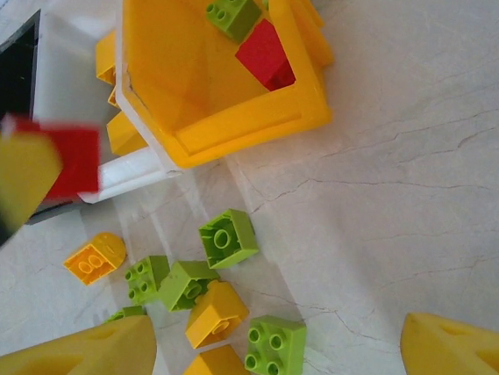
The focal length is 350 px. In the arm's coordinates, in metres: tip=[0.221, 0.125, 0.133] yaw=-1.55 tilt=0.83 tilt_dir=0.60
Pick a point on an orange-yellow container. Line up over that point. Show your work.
Orange-yellow container: at (184, 87)
Going straight down, the gripper lands at: (387, 301)
Error right in the image: about -0.142 m
Error up in the image: about 0.165 m
Image right, in the arm's axes = (cos(yaw), sin(yaw)) = (cos(-1.55), sin(-1.55)) = (0.021, -1.000)
Image up, in the arm's axes = (-sin(yaw), cos(yaw)) = (1.000, 0.021)
Move = error right * image right + error up * image up = -0.142 * (0.021, -1.000) + 0.165 * (1.000, 0.021) = (0.162, 0.145) m
Target = tip + move = (0.221, 0.125) + (0.162, 0.145) = (0.383, 0.270) m
Length of the move = sqrt(0.162^2 + 0.145^2) = 0.217 m
Lined up already (within 0.02 m)? 0.217 >= 0.02, so no
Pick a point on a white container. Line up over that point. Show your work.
White container: at (77, 17)
Going straight down, the gripper lands at: (387, 301)
Error right in the image: about -0.244 m
Error up in the image: about 0.249 m
Image right, in the arm's axes = (cos(yaw), sin(yaw)) = (cos(-1.55), sin(-1.55)) = (0.021, -1.000)
Image up, in the arm's axes = (-sin(yaw), cos(yaw)) = (1.000, 0.021)
Move = error right * image right + error up * image up = -0.244 * (0.021, -1.000) + 0.249 * (1.000, 0.021) = (0.244, 0.249) m
Target = tip + move = (0.221, 0.125) + (0.244, 0.249) = (0.465, 0.374) m
Length of the move = sqrt(0.244^2 + 0.249^2) = 0.349 m
Lined up already (within 0.02 m)? 0.349 >= 0.02, so no
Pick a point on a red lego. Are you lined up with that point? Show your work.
Red lego: at (260, 54)
Going straight down, the gripper lands at: (387, 301)
Error right in the image: about -0.061 m
Error up in the image: about 0.158 m
Image right, in the arm's axes = (cos(yaw), sin(yaw)) = (cos(-1.55), sin(-1.55)) = (0.021, -1.000)
Image up, in the arm's axes = (-sin(yaw), cos(yaw)) = (1.000, 0.021)
Move = error right * image right + error up * image up = -0.061 * (0.021, -1.000) + 0.158 * (1.000, 0.021) = (0.157, 0.064) m
Target = tip + move = (0.221, 0.125) + (0.157, 0.064) = (0.378, 0.189) m
Length of the move = sqrt(0.157^2 + 0.064^2) = 0.170 m
Lined up (within 0.02 m)? 0.170 >= 0.02, so no
